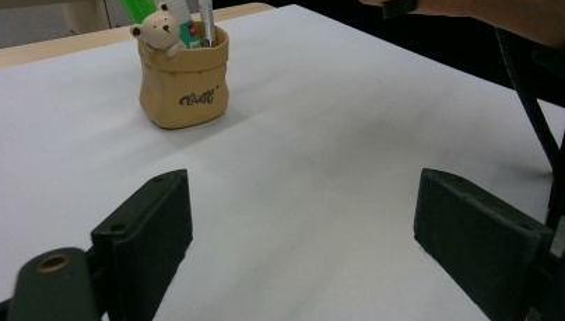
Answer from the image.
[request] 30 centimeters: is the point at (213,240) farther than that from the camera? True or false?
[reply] false
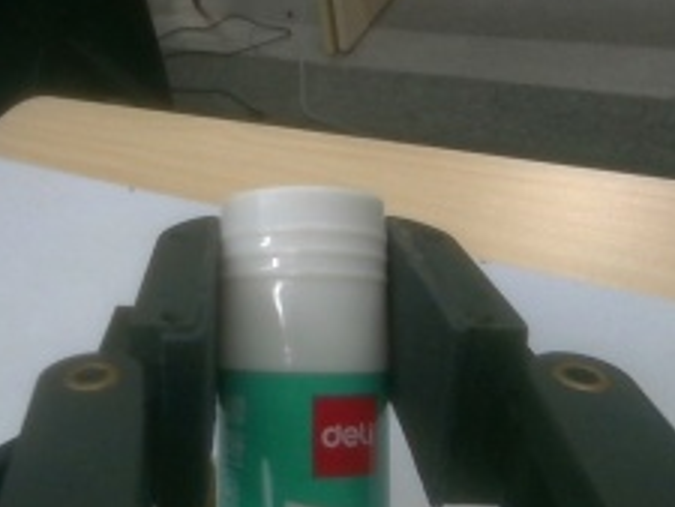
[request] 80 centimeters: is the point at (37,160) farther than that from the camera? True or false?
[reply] false
